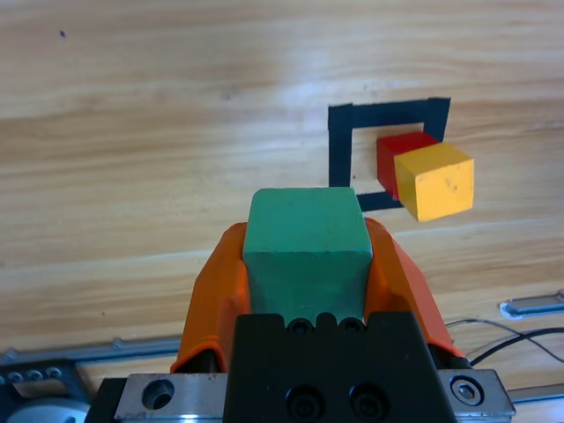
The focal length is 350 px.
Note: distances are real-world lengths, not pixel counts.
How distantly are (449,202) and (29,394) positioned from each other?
489 millimetres

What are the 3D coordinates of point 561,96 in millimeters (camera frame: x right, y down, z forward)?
(239, -100, 292)

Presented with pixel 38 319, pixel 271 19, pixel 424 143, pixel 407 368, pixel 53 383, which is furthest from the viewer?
pixel 53 383

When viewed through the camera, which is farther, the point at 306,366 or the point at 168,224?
the point at 168,224

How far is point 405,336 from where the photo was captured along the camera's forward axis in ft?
0.244

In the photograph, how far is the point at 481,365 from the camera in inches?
18.59

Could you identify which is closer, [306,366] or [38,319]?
[306,366]

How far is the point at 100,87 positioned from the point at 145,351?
27.7cm

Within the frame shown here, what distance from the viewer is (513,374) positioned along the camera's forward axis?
49.2 centimetres

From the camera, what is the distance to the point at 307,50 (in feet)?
0.846

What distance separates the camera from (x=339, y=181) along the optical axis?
0.315 m

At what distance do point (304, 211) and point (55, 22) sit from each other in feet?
0.775

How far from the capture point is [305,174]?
309 millimetres

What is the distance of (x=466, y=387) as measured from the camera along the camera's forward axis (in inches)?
2.93

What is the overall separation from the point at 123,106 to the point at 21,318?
10.41 inches

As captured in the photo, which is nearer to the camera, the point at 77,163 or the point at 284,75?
the point at 284,75

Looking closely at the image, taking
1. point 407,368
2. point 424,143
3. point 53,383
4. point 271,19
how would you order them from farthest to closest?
point 53,383 → point 424,143 → point 271,19 → point 407,368

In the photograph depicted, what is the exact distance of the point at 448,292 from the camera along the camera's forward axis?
398 mm

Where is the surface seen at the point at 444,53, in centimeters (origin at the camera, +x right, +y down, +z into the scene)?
(12.7, -12.5, 26.7)

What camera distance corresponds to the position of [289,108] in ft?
0.914

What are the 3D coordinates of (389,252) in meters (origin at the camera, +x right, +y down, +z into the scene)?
(0.036, 0.013, 0.114)

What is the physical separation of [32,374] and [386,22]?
0.480 meters

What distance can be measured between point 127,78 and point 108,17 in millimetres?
41
